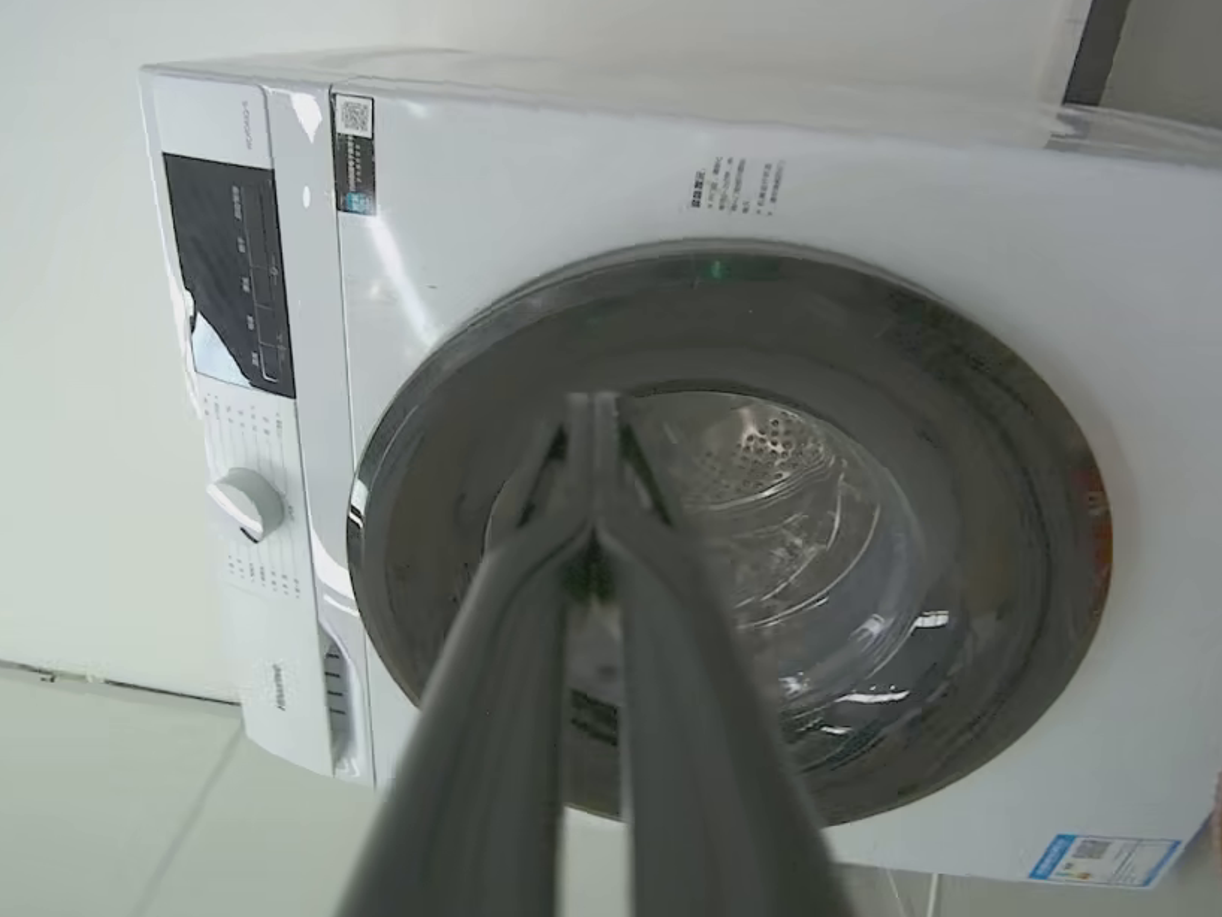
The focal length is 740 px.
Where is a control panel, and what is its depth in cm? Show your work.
Pixel: (229, 280)
Edge pixels: (217, 161), (245, 383)
Apparent span = √((245 − 217)² + (383 − 161)²) = 224 px
Actual span ≈ 14.8 cm
Distance from the camera = focal length × actual span / apparent span = 740 × 14.8 / 224 = 48.9 cm
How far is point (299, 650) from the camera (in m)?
0.60
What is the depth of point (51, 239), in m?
1.11
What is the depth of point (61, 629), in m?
1.50
